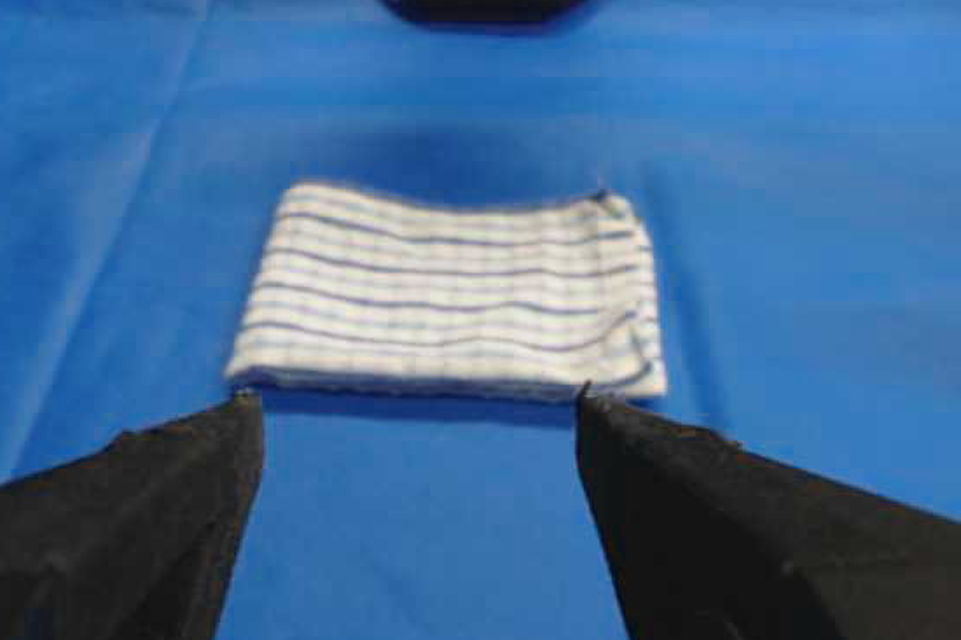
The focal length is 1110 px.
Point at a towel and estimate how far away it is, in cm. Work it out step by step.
Location: (385, 292)
Edges: (254, 284), (655, 301)
Span in the image = sqrt((655 - 254)^2 + (301 - 284)^2) = 401 px
Actual span ≈ 18.3 cm
Depth = focal length * actual span / span in the image = 1110 * 18.3 / 401 = 50.7 cm
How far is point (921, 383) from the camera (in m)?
0.476
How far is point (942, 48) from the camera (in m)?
0.703
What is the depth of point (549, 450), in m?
0.450
